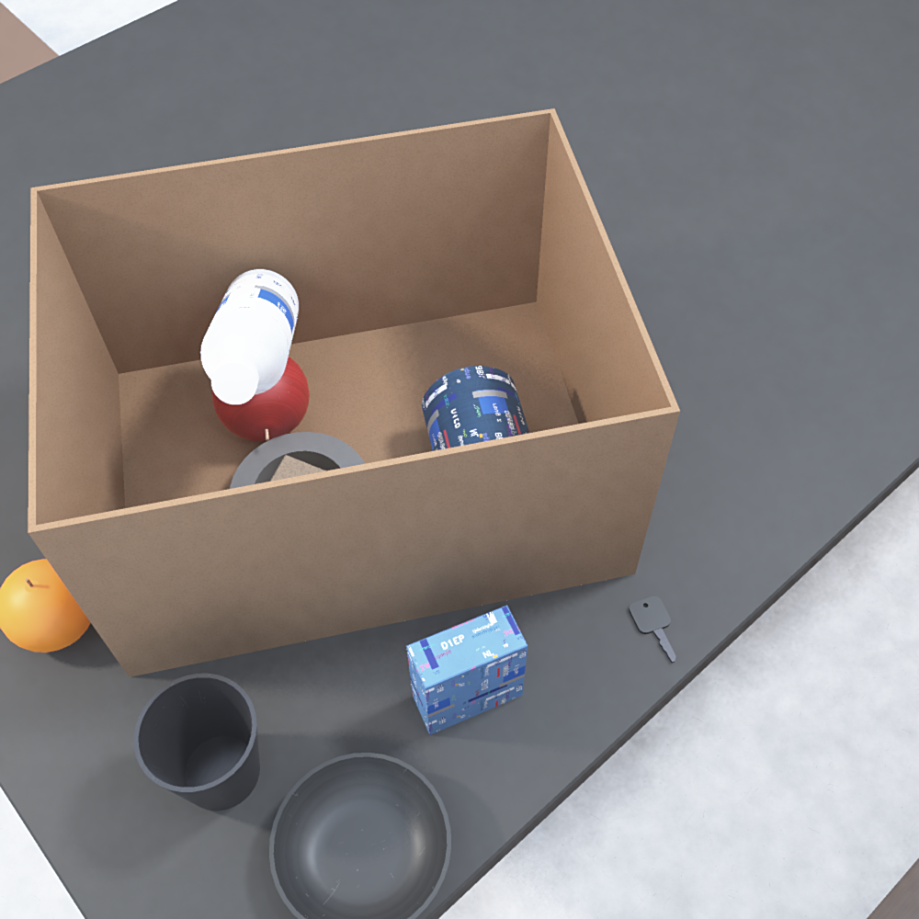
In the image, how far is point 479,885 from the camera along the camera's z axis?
146.8 centimetres

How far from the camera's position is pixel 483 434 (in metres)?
0.824

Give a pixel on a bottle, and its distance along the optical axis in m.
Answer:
(250, 335), 0.744 m

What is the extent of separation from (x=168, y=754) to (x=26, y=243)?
0.580 m

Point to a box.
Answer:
[468,669]

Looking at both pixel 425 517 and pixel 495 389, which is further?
pixel 495 389

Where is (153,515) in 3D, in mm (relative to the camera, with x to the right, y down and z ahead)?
(-183, 33, 634)

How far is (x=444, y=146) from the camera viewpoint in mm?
830

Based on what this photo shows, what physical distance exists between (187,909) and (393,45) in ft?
3.102

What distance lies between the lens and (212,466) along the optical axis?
2.972 ft

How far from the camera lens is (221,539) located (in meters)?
0.673

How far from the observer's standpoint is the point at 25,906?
1.459 metres

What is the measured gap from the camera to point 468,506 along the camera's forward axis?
70.6 centimetres

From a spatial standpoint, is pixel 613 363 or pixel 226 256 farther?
pixel 226 256

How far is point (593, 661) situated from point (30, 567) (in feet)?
1.401

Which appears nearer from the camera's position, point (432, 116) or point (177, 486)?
point (177, 486)

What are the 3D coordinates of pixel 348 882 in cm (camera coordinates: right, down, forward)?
(-7.5, 28.6, 71.7)

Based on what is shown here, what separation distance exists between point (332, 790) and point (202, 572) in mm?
182

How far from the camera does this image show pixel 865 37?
123.2 cm
